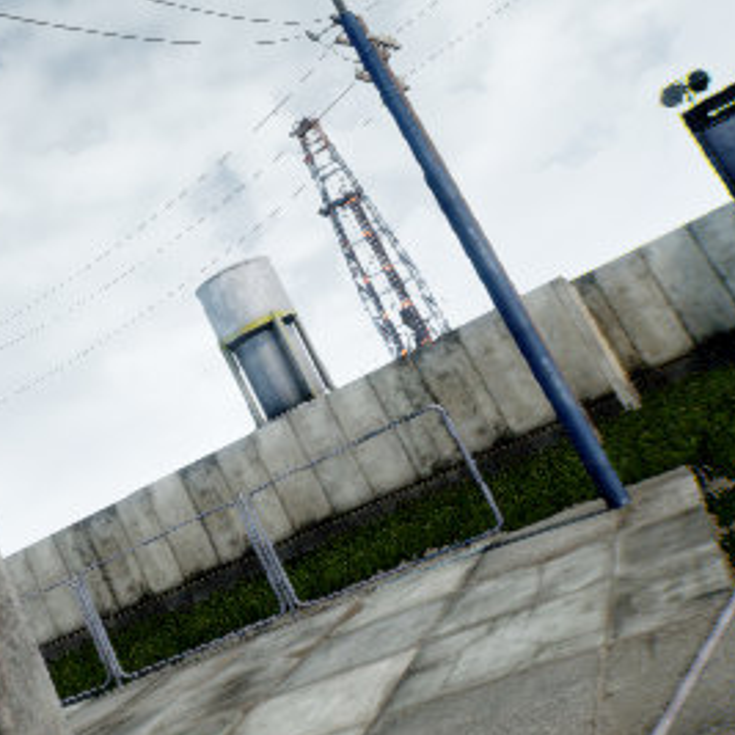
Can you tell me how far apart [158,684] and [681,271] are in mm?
16527

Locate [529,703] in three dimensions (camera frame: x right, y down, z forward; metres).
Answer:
(1.03, 2.32, 6.61)

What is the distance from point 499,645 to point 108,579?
1938cm

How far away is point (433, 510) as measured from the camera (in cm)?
1862

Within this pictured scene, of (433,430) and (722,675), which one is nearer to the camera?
(722,675)

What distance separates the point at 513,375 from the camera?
21915 mm

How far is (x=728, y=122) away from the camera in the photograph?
23.6 metres

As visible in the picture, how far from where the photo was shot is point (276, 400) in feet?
140

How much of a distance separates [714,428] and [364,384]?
1016 centimetres

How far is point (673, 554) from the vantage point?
8.93m

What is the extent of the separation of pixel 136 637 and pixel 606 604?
16.5 metres

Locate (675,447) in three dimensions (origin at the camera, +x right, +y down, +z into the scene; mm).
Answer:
(4238, 1125, 14092)

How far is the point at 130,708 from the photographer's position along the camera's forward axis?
13.1m

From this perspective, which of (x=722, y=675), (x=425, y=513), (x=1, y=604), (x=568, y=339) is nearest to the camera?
(x=1, y=604)

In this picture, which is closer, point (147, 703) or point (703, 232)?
point (147, 703)

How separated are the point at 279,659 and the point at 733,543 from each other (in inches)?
229

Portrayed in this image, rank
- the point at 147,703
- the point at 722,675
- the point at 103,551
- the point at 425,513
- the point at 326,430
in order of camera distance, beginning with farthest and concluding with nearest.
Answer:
the point at 103,551 > the point at 326,430 > the point at 425,513 > the point at 147,703 > the point at 722,675

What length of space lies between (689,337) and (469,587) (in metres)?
14.7

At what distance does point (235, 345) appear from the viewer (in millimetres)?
43088

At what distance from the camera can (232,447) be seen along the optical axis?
23.9 metres

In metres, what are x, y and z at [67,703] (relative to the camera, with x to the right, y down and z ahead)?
(-5.95, 6.62, 16.75)

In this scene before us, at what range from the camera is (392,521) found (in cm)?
1918
